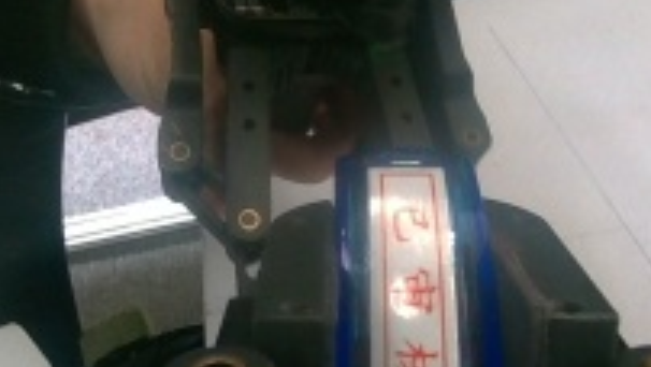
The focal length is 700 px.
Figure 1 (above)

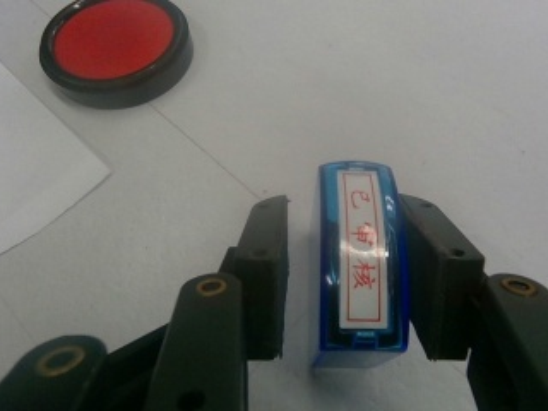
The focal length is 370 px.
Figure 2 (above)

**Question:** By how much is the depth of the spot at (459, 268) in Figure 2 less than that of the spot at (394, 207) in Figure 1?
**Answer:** 2.5 centimetres

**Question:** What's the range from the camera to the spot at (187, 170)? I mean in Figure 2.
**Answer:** About 16.2 centimetres

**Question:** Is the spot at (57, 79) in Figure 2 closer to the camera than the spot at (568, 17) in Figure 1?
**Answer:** Yes

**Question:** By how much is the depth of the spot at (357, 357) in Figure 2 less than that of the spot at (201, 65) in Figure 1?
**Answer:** 7.6 centimetres

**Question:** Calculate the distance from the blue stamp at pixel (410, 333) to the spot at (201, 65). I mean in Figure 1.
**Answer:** About 11.0 centimetres

